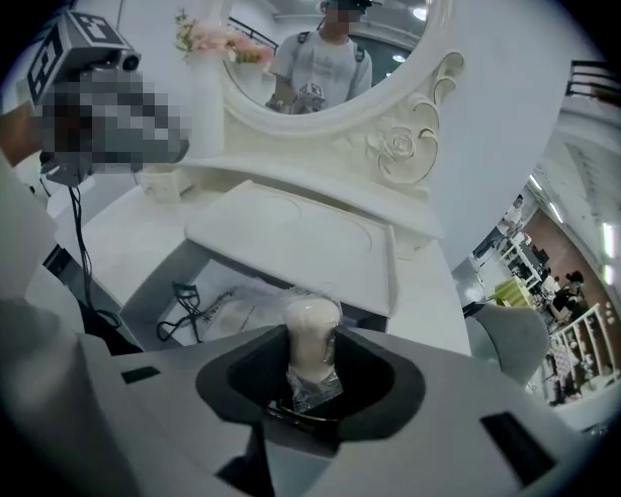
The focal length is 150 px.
**Question:** Is the separation between the surface at (292,132) and the camera under 20 cm? True or false?
**Answer:** false

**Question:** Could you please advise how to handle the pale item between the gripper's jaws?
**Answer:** Hold it gently so that it isn't squashed and its clear wrapping doesn't tear.

**Question:** Which of the surface at (242,127) and the wrapped makeup sponge seen at (309,329) is the camera farther from?
**Answer:** surface at (242,127)

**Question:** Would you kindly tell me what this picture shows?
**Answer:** A gripper holds a pale, plastic-wrapped item over an open drawer of a white dressing table, with a person reflected in the ornate mirror above.

**Question:** What's the camera's distance to the surface at (173,284), in centimetres? Digits only.
**Answer:** 14.6

**Question:** Quick one: depth of the surface at (419,243), in centimetres? Digits only.
**Answer:** 25.8

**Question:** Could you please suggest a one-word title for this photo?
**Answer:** Vanity

